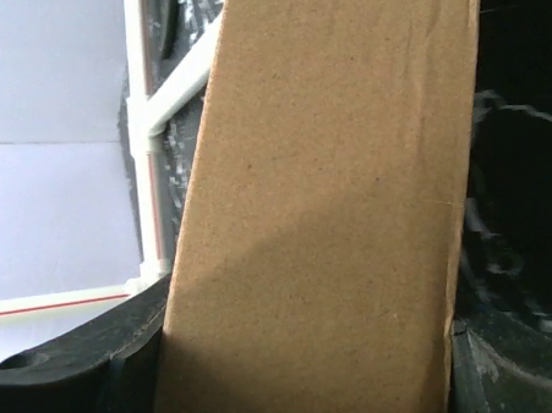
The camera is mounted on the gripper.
Q1. hey which is further back, the spot at pixel (0, 163) or the spot at pixel (387, 375)
(A) the spot at pixel (387, 375)
(B) the spot at pixel (0, 163)
A1. B

Q2. How far into the scene is the spot at pixel (75, 268), counting from the camera?
(A) 144.7 centimetres
(B) 269.6 centimetres
(C) 502.3 centimetres
(D) 77.6 centimetres
A2. D

Q3. What depth would a depth sensor at the camera report for the spot at pixel (147, 277)?
(A) 37.5 centimetres
(B) 58.7 centimetres
(C) 143.9 centimetres
(D) 91.9 centimetres
A3. B

Q4. How far off is the spot at pixel (91, 315) from whoever took this picture?
(A) 134.0 centimetres
(B) 23.8 centimetres
(C) 42.3 centimetres
(D) 75.3 centimetres
A4. D

Q5. Along the viewing direction, how far away is the spot at pixel (486, 54)?
(A) 11.8 centimetres
(B) 17.6 centimetres
A5. B

Q6. Estimate the distance between the camera and the spot at pixel (267, 86).
(A) 5.4 centimetres
(B) 19.0 centimetres
(C) 10.1 centimetres
A6. C

Q7. In three-dimensional space, how far apart are the spot at pixel (91, 315) and the spot at pixel (147, 277)?
(A) 21.6 centimetres
(B) 128.4 centimetres
(C) 70.9 centimetres
(D) 39.1 centimetres
A7. A

